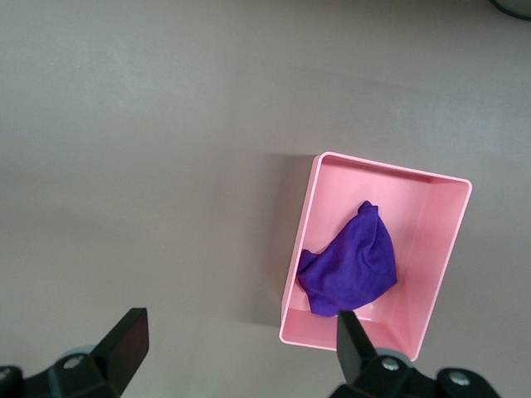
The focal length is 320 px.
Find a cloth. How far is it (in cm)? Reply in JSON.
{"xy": [343, 278], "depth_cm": 59.0}
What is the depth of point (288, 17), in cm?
52.8
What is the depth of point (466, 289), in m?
0.63
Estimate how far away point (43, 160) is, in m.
0.56
